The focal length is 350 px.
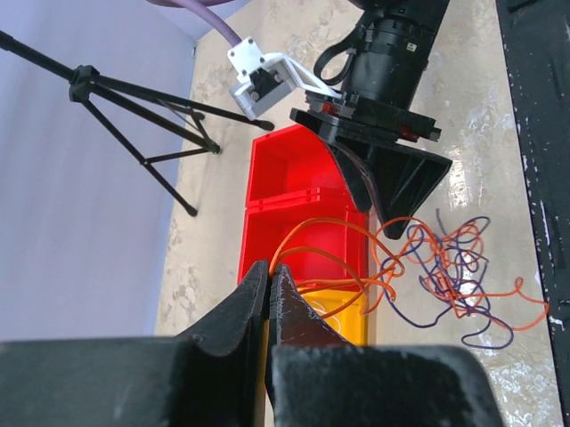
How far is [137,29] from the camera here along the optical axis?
2.887ft

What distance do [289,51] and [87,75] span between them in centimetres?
37.3

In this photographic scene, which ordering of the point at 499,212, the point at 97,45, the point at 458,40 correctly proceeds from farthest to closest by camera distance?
1. the point at 97,45
2. the point at 458,40
3. the point at 499,212

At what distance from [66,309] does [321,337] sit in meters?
0.753

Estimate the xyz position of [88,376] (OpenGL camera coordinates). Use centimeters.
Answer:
(-2.0, -1.6, -3.4)

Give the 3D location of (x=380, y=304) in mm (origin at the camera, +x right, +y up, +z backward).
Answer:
(116, -114, -447)

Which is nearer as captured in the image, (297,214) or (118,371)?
(118,371)

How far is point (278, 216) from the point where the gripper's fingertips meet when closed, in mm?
384

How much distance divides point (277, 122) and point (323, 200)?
0.901ft

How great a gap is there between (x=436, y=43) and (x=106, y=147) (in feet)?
2.270

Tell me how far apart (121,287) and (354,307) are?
55.3 cm

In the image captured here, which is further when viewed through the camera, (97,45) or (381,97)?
(97,45)

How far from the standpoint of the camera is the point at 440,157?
0.832 ft

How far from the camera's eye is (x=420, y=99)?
0.486 meters

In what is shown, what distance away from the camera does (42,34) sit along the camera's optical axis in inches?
28.03

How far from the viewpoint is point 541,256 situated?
13.81 inches

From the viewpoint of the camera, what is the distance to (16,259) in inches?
24.47

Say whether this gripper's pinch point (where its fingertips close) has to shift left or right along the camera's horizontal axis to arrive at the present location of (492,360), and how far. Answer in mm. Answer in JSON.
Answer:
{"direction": "right", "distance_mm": 28}

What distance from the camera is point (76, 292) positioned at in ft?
2.243

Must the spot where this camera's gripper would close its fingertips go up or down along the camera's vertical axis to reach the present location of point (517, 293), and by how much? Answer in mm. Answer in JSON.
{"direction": "down", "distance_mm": 56}

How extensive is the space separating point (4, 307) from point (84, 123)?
15.50 inches

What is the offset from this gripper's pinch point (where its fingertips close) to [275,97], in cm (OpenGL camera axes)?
(-0.2, 10.7, -9.2)

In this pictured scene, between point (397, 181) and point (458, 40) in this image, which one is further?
point (458, 40)

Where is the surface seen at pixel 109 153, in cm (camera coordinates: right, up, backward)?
(-40.8, 14.2, -77.9)

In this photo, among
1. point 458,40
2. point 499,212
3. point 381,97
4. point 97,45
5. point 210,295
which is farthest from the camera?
point 97,45

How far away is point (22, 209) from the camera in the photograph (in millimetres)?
641

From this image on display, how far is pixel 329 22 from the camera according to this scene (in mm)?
646
